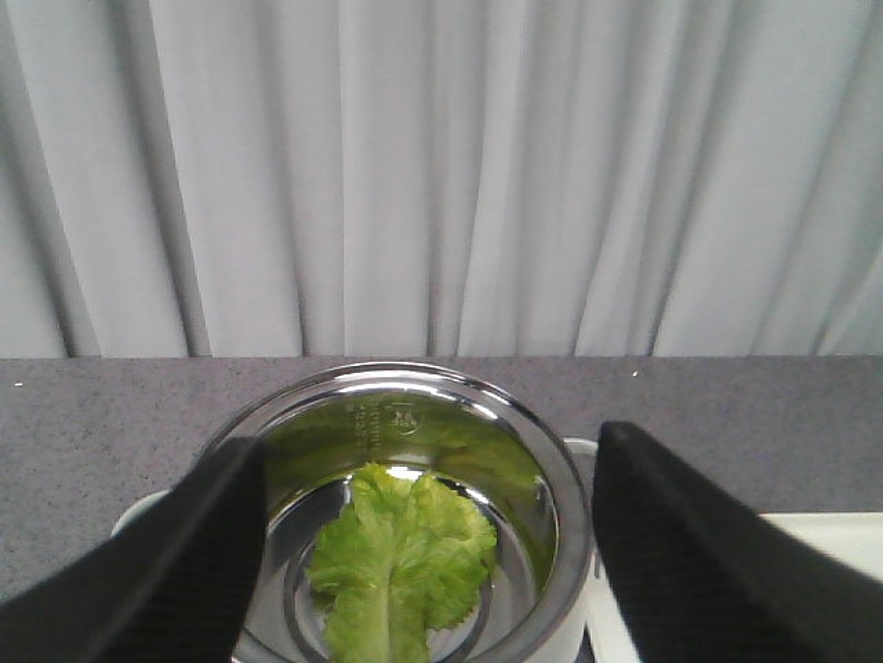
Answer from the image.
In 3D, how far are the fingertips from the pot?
Approximately 38.1 cm
